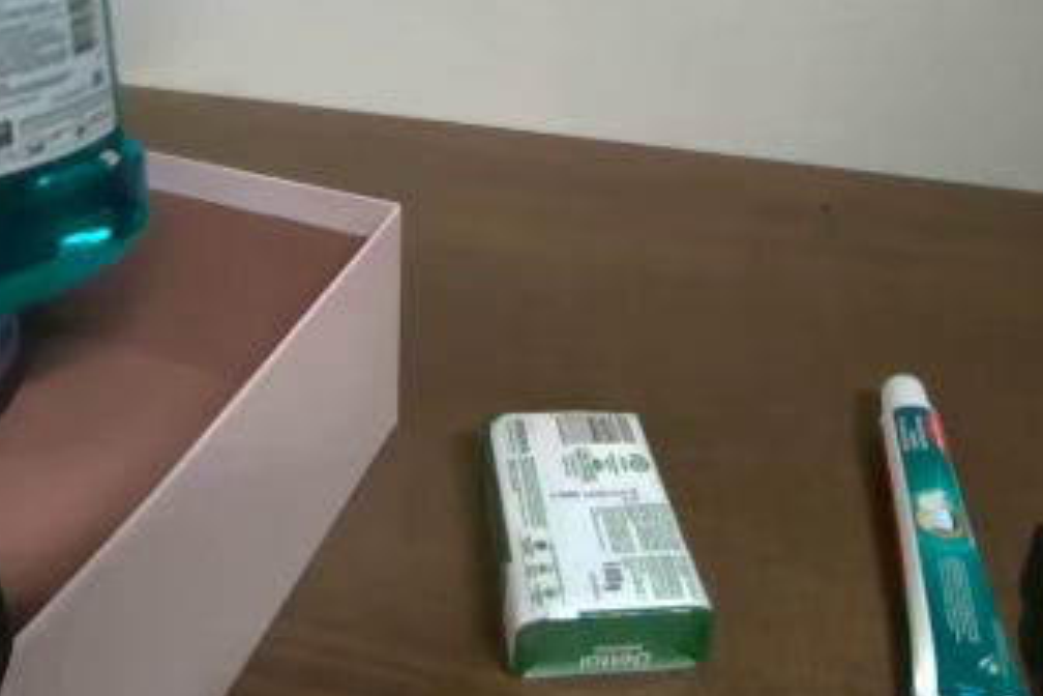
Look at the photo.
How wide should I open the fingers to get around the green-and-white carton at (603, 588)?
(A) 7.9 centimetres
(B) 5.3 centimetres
B
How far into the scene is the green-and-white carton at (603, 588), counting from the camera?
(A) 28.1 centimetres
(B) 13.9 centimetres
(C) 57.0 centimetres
A
